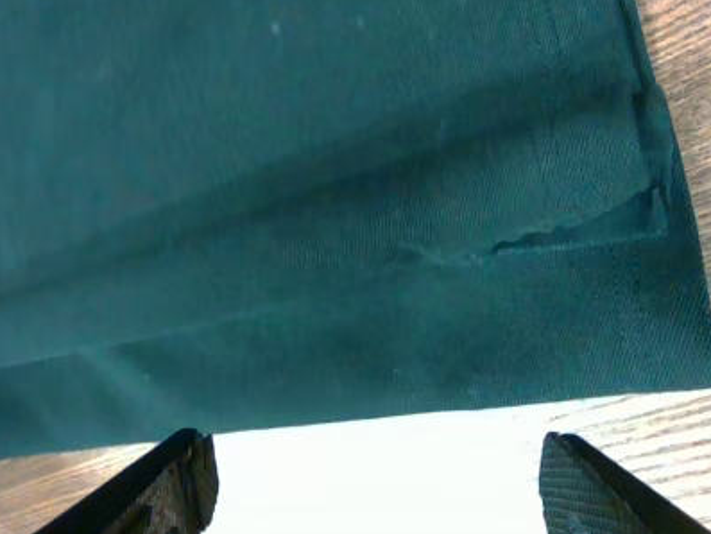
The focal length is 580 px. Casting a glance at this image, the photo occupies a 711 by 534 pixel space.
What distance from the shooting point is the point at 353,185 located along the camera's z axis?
177 mm

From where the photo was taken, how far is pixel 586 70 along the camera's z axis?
0.456 ft

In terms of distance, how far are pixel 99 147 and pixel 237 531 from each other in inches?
6.43

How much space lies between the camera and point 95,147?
22.2 cm

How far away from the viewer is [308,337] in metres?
0.201

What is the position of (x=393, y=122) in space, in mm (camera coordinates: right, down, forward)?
(11, -42, 166)

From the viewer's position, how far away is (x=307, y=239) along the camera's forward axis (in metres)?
0.190

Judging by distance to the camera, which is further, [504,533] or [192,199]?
[192,199]

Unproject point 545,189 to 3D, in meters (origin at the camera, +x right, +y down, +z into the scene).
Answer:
(0.049, -0.020, 0.149)

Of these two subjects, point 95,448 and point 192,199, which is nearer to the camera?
point 192,199

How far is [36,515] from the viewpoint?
0.314 m

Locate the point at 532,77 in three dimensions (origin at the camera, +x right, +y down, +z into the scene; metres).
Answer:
(0.046, -0.049, 0.145)

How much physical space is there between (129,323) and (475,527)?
0.501 ft

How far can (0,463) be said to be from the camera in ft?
1.037

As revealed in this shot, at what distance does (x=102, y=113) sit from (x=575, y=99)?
16.7 cm

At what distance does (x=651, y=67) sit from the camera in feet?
0.436

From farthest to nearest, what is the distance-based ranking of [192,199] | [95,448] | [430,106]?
[95,448] > [192,199] > [430,106]

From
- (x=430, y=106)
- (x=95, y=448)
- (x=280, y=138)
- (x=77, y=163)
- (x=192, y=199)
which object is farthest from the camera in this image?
(x=95, y=448)

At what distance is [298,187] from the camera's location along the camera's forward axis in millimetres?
186

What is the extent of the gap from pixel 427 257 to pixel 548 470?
0.273 feet

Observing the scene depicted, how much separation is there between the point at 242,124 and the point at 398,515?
14.4cm

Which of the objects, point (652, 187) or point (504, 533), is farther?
point (504, 533)

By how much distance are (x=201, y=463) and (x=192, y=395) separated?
0.147 m
